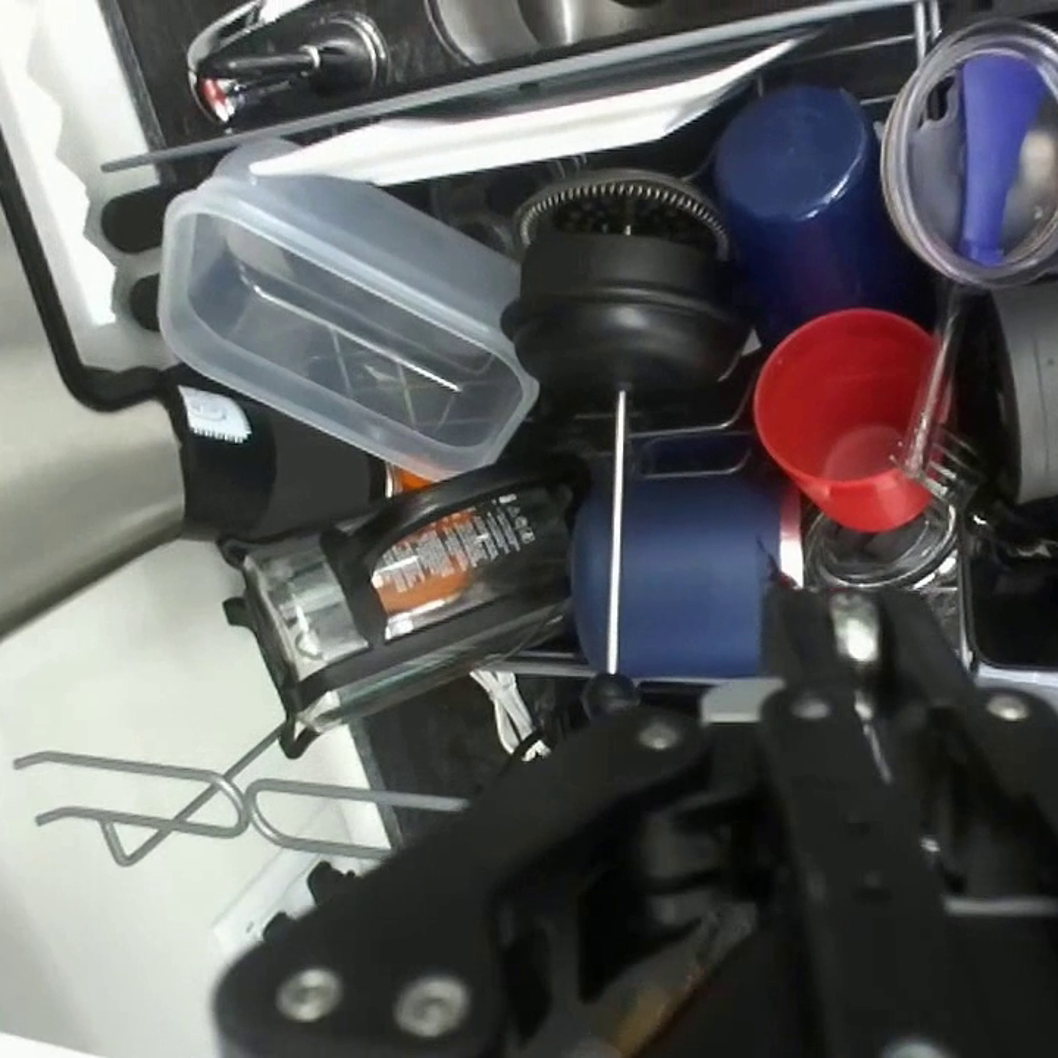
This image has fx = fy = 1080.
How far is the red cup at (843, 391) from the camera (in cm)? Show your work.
Real size ≈ 8.8 cm
Endpoints: (839, 524), (846, 311)
Apparent size = sqrt((846 - 839)^2 + (524 - 311)^2) = 213 px
Depth = focal length * real size / apparent size = 1080 * 8.8 / 213 = 44.6 cm
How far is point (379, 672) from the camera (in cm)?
51.9
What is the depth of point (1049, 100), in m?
0.384
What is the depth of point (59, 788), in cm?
52.7
